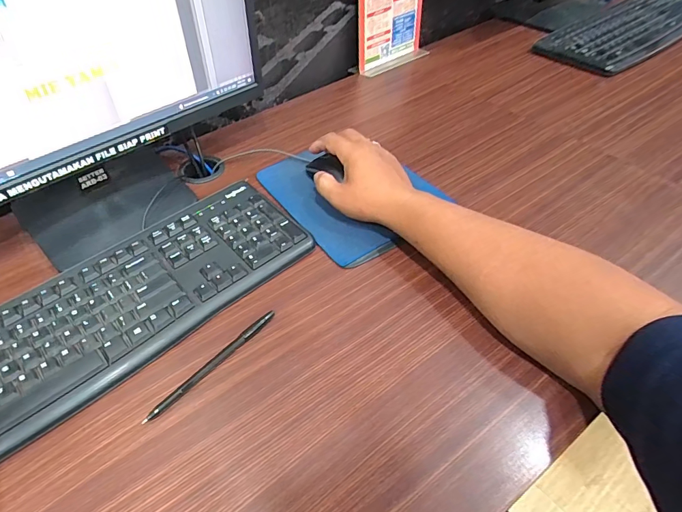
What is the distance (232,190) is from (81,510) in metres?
0.365

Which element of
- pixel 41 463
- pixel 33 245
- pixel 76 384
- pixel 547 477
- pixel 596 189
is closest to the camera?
pixel 41 463

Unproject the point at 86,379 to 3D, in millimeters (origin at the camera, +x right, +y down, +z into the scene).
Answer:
(-228, 110, 325)

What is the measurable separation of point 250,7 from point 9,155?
1.039ft

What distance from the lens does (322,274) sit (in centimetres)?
43.6

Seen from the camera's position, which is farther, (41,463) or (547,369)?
(547,369)

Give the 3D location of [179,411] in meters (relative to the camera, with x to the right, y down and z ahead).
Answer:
(-0.140, 0.135, 0.320)

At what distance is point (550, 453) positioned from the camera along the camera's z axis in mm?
321

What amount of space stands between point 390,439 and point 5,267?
46.4 centimetres

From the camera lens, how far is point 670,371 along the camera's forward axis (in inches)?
11.20

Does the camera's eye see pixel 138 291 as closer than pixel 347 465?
No

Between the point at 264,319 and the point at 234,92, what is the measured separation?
0.322 m

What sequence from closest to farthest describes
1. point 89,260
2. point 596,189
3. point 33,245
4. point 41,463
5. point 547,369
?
point 41,463, point 547,369, point 89,260, point 33,245, point 596,189

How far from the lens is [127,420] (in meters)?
0.314

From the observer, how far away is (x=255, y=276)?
41.3cm

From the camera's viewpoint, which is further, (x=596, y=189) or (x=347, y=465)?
(x=596, y=189)

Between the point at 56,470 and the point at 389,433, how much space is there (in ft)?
0.888

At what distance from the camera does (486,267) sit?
1.234 feet

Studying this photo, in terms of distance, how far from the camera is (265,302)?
1.319ft

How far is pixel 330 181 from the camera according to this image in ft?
1.545

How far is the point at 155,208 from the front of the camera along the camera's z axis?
48.1 cm

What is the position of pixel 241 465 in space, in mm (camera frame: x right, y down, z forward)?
(-79, 167, 298)

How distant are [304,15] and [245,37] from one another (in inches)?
7.88
